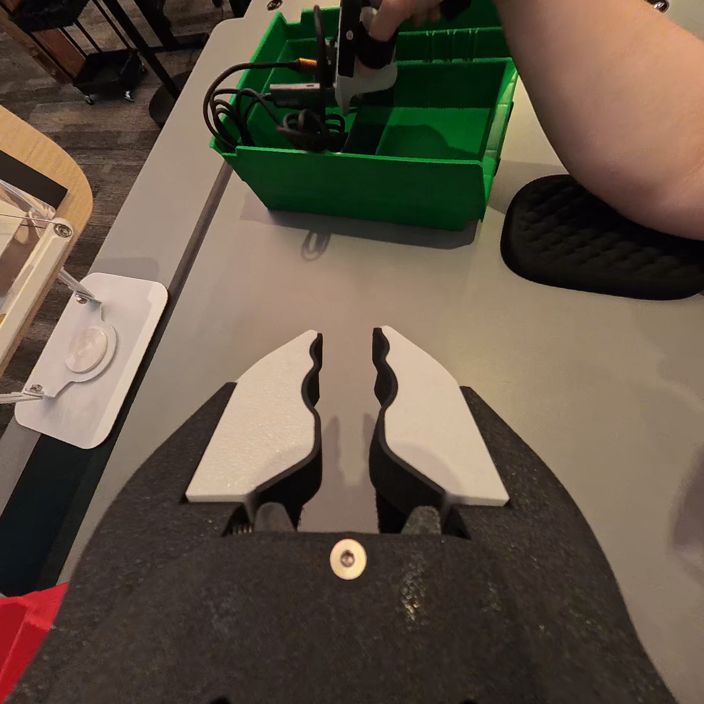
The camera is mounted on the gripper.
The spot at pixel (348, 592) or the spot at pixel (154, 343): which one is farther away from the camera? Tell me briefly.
Looks like the spot at pixel (154, 343).

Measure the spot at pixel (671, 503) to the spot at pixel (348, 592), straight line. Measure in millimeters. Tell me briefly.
approx 331 mm

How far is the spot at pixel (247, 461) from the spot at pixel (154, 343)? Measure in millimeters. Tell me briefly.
The distance is about 400 mm.

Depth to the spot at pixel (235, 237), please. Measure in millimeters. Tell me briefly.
Around 409 mm.

